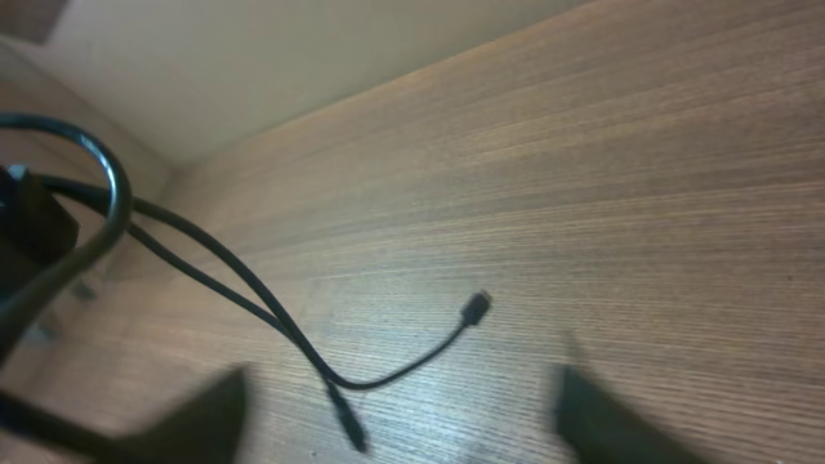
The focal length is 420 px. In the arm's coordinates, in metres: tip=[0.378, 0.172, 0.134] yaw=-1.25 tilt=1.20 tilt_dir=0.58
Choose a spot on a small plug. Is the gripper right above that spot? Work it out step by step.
Small plug: at (473, 311)
Spot straight below the gripper: below the picture
Gap right in the picture: about -0.044 m
Gap up in the picture: about 0.101 m
Picture right, in the arm's axes = (cos(yaw), sin(yaw)) = (cos(-1.25), sin(-1.25)) = (0.315, -0.949)
Picture up, in the arm's axes = (-sin(yaw), cos(yaw)) = (0.949, 0.315)
Move = gap right * picture right + gap up * picture up = -0.044 * (0.315, -0.949) + 0.101 * (0.949, 0.315) = (0.082, 0.074) m
Target = tip + move = (0.378, 0.172) + (0.082, 0.074) = (0.460, 0.246) m
Distance to move = sqrt(0.082^2 + 0.074^2) = 0.110 m
Lined up (within 0.02 m)? 0.110 >= 0.02, so no
